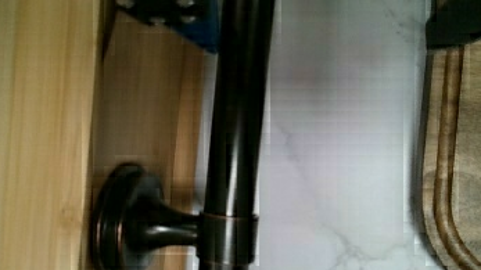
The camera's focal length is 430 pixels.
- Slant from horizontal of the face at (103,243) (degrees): 28
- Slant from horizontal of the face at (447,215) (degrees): 13
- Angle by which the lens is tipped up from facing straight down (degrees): 13
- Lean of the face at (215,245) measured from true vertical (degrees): 84
